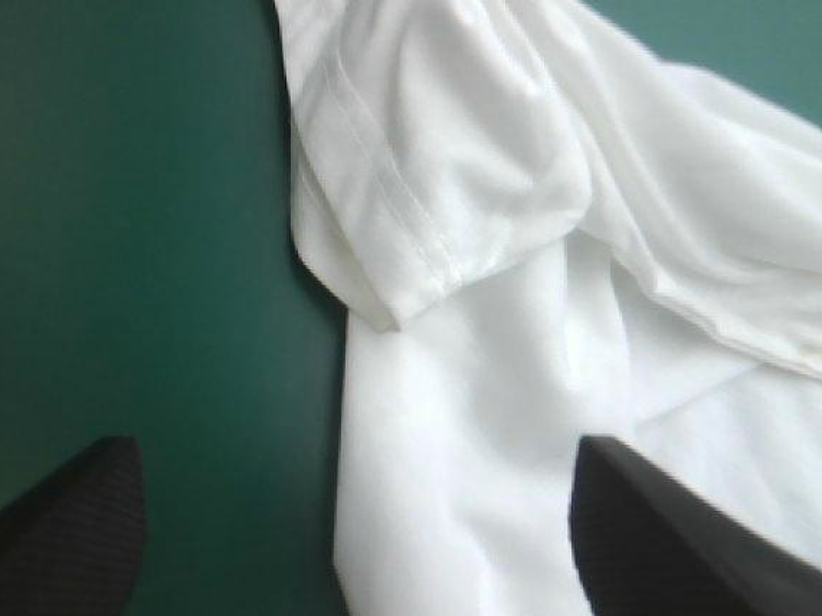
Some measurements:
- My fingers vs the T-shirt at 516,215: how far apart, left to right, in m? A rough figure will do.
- 0.05 metres right.
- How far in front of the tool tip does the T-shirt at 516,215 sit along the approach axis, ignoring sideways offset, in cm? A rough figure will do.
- 11 centimetres.
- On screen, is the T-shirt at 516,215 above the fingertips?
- Yes.
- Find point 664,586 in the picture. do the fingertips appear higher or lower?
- Higher.
